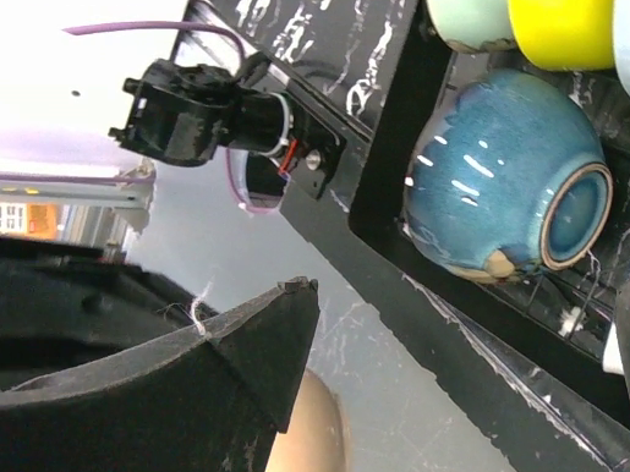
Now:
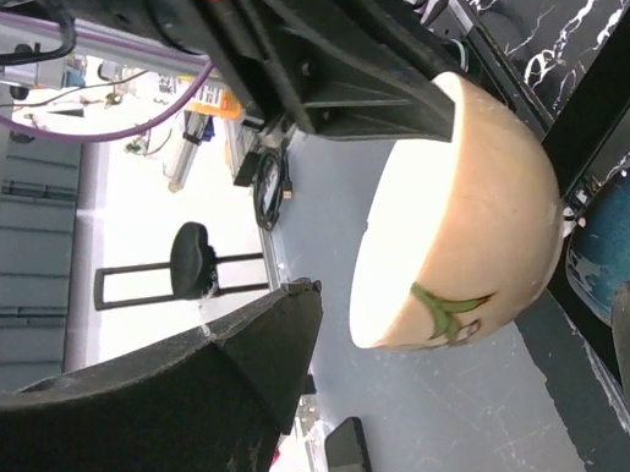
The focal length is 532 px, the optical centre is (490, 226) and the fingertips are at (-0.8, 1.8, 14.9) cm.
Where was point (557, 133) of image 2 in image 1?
[379, 138]
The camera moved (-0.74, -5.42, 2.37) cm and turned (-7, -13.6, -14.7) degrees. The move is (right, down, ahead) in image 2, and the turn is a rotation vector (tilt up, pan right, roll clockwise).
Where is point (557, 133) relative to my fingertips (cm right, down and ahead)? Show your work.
Same point in image 1: (379, 138)
Lens distortion: small
Corrected for the turn = (379, 138) rotated by (7, 13.6, 14.7) degrees = (539, 62)
Shift in y = 62 - 133 = -71 px
Pixels from centre = 62 - 226 = -164 px
Depth = (focal length * move down - pixels from centre * move ahead) / shift = (532 * (-5.42) - (-164) * 2.37) / (-71) = (-2883.44 - (-388.68)) / (-71) = -2494.76 / (-71) = 35.1 cm
Right of the camera = (x - centre x) * depth / focal length = (557 - 490) * 35.1 / 532 = 4.4 cm
Down from the camera = (y - centre y) * depth / focal length = (133 - 226) * 35.1 / 532 = -6.1 cm
Offset = (right, down, depth) - fingertips = (4.4, -6.1, 35.1) - (-0.8, 1.8, 14.9) = (5.2, -7.9, 20.2) cm
If I closed now, would that point be between the fingertips? no
